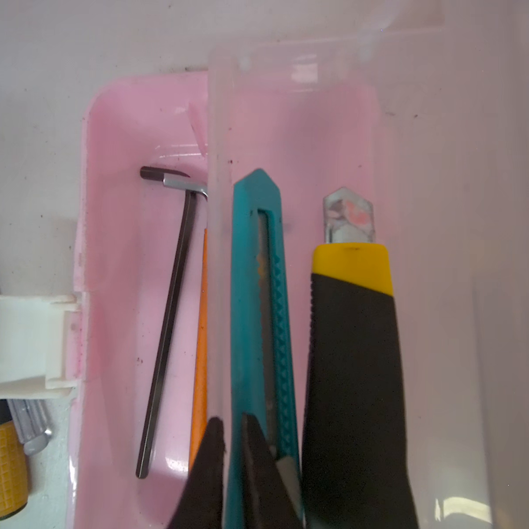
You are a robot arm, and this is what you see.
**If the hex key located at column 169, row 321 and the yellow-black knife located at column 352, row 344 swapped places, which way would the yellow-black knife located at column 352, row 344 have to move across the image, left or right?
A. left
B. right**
A.

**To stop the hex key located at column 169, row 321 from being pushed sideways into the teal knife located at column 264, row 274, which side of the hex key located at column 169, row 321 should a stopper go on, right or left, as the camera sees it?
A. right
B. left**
A.

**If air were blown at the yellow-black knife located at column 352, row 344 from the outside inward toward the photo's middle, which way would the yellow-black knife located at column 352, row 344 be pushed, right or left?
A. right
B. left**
B.

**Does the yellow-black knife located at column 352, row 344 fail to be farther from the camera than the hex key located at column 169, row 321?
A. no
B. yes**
B.

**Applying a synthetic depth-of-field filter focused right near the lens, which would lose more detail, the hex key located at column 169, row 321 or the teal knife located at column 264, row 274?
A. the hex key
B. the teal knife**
A.

